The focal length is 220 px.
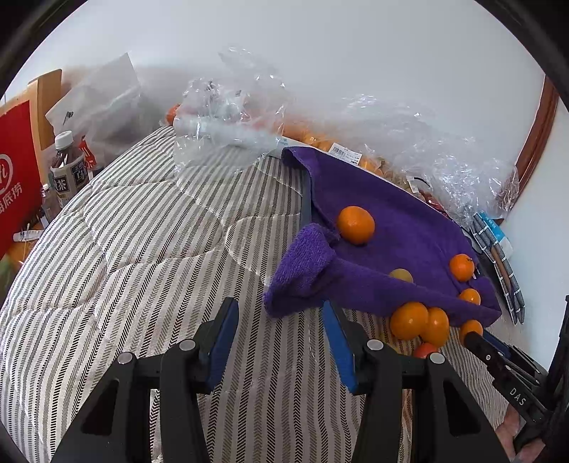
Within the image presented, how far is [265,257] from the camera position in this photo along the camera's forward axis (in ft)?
0.578

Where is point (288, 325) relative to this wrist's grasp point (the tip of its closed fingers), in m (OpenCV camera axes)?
(0.005, 0.018, 0.012)

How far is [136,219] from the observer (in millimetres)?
158

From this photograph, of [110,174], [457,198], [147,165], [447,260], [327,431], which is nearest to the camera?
[327,431]

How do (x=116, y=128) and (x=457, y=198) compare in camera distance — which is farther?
(x=457, y=198)

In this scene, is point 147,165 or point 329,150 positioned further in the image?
point 329,150

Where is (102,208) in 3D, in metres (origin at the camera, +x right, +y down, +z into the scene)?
(-0.166, -0.036, 0.151)

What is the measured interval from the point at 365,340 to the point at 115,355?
13.3 cm

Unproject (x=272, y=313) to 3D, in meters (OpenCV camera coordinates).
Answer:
(-0.005, 0.042, 0.134)

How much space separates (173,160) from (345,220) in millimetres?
214

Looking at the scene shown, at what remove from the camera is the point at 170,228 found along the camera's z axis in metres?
0.165

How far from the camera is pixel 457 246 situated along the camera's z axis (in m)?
0.307

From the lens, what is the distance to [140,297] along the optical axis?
0.119m

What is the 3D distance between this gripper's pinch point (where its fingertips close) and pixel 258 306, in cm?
2.1

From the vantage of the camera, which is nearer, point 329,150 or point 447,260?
point 447,260

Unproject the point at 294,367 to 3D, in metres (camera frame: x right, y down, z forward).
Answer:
(0.008, 0.075, 0.122)

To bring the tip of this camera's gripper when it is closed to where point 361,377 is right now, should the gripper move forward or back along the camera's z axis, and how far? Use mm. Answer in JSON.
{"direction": "back", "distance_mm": 67}

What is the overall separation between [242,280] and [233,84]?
0.271 m

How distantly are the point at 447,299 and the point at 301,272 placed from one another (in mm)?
154

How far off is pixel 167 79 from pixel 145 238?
425mm

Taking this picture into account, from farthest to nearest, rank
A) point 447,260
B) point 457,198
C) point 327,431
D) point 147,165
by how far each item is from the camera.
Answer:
1. point 457,198
2. point 447,260
3. point 147,165
4. point 327,431

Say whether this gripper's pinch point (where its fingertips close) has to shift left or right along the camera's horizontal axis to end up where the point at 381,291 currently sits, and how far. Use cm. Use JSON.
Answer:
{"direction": "right", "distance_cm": 7.6}

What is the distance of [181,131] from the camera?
0.199 meters

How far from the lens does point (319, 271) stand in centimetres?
13.4

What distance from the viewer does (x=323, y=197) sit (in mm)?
243

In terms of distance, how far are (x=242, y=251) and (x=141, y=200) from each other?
112 mm

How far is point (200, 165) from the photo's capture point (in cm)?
24.0
